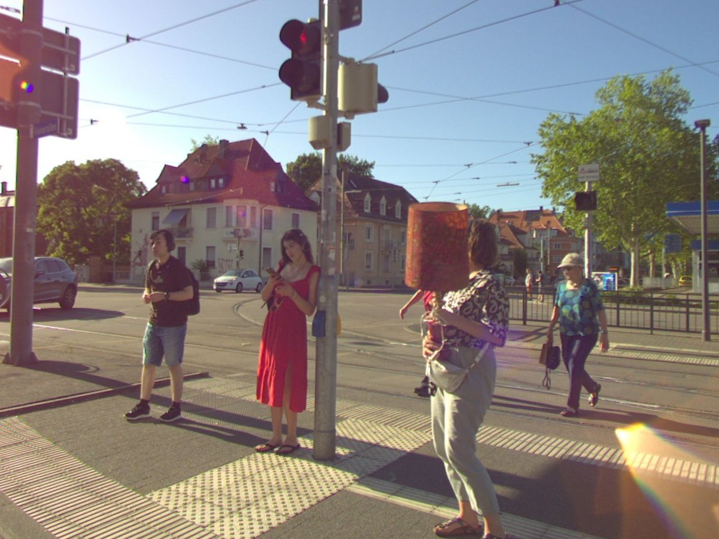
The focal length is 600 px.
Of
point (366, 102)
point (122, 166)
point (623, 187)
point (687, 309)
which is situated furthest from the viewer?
point (122, 166)

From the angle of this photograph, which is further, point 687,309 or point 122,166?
point 122,166

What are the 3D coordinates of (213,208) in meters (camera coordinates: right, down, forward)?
(-12.80, -5.12, 50.82)

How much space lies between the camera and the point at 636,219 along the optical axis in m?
50.8

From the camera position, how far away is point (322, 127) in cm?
427

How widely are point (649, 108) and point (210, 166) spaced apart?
36.3 meters

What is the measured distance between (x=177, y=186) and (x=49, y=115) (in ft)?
162

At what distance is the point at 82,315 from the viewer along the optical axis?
52.9 ft

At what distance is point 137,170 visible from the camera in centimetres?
6201

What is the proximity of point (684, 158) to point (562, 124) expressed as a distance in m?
11.5

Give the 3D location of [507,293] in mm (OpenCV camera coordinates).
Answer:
(714, 109, 3013)

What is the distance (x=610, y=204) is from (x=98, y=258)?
151 ft

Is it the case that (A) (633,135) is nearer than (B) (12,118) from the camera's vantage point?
No

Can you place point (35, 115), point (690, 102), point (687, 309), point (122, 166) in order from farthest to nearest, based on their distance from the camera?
point (122, 166) → point (690, 102) → point (687, 309) → point (35, 115)

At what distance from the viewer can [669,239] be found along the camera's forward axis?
208ft

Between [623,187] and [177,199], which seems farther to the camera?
[177,199]

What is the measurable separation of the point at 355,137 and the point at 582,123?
46895 millimetres

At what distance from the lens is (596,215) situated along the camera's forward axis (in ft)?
155

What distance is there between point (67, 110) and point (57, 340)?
4.50 meters

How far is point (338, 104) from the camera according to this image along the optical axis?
14.4ft

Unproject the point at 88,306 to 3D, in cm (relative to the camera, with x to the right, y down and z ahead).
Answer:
(-919, 123, 1936)

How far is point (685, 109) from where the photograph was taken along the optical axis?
48985mm

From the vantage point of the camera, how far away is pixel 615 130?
159 feet
